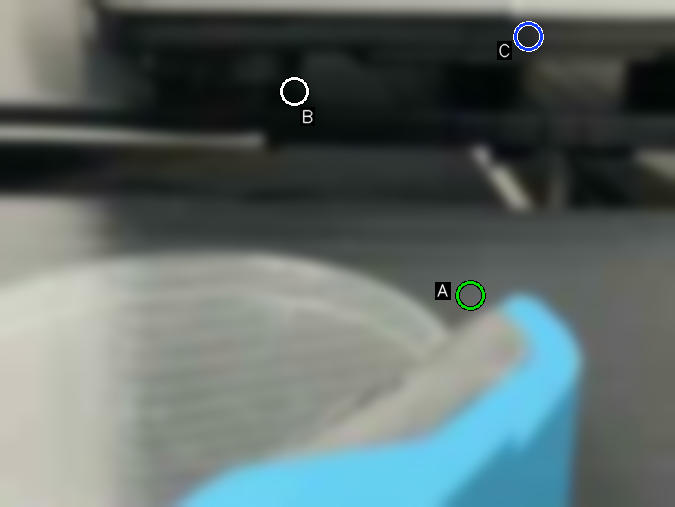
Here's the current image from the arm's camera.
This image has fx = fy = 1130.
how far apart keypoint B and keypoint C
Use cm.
9.1
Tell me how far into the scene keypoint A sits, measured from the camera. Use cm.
22.0
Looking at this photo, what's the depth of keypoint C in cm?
37.8
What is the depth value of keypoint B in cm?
41.9
